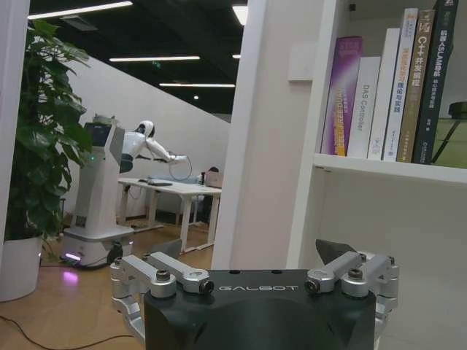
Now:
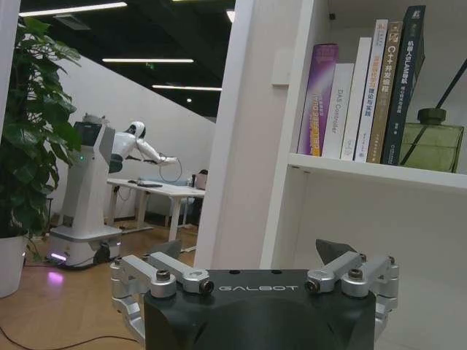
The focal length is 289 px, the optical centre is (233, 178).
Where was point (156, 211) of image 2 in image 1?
[167, 209]
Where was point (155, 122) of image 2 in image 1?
[162, 121]
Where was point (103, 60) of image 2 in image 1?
[110, 59]
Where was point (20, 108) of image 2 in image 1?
[32, 111]
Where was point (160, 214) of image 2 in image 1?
[170, 212]
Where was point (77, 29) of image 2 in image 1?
[84, 30]
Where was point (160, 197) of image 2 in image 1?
[170, 195]
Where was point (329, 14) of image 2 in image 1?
[349, 5]
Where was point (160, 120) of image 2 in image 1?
[168, 119]
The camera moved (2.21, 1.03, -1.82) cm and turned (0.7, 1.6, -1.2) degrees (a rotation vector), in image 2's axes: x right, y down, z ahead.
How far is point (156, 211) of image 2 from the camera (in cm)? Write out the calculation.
Same point in image 1: (167, 209)
Lens distortion: small
With the camera's turn undone = (167, 209) rotated by (-0.7, -1.6, 1.2) degrees = (158, 211)
Disparity in x = 158 - 156 = 2 px, too small to triangulate
Estimated depth ≈ 436.0 cm
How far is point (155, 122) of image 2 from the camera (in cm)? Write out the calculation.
Same point in image 1: (162, 121)
Lens distortion: small
With the camera's turn undone = (162, 121) rotated by (-0.7, -1.6, 1.2) degrees = (155, 123)
Disparity in y = 123 - 122 = 1 px, too small to triangulate
Estimated depth ≈ 446.2 cm
